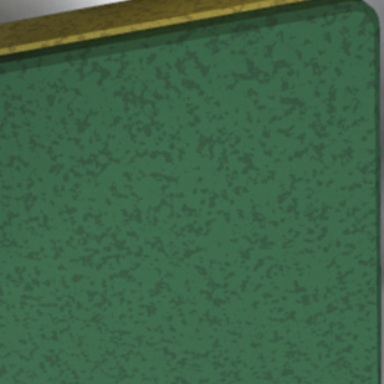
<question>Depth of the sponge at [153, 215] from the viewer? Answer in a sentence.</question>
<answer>The image puts the sponge at [153, 215] at a depth of 3 inches.</answer>
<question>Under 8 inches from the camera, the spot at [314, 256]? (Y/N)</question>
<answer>Y</answer>
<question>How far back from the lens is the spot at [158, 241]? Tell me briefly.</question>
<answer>The spot at [158, 241] is at a depth of 3 inches.</answer>
